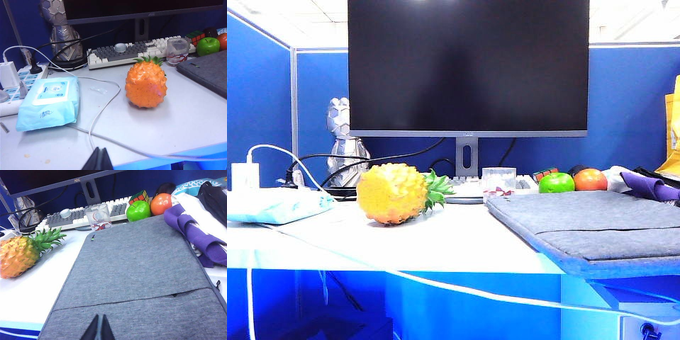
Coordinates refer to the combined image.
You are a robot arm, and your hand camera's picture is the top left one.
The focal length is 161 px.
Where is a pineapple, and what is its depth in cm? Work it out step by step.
Pixel: (146, 84)
Edge pixels: (125, 83), (166, 81)
Span in pixels = √((166 − 125)² + (83 − 81)²) = 41 px
Real span ≈ 9.2 cm
Depth = focal length × real span ÷ span in pixels = 161 × 9.2 ÷ 41 = 36.1 cm
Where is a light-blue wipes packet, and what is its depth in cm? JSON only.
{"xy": [49, 102], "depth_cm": 35.3}
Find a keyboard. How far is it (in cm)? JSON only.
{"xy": [135, 51], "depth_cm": 66.9}
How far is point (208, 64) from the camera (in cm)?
53.3
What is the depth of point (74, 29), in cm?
70.3
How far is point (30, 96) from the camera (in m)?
0.379
